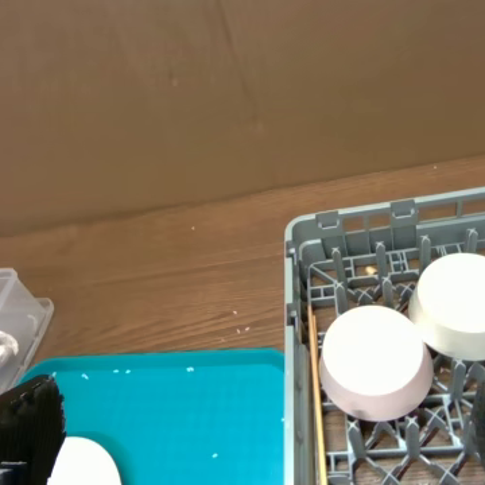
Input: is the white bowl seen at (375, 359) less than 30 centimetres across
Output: Yes.
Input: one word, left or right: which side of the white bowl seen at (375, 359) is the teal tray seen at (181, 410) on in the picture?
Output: left
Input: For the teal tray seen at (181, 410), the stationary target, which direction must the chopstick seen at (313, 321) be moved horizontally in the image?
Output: left
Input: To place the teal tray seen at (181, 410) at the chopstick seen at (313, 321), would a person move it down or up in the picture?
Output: up
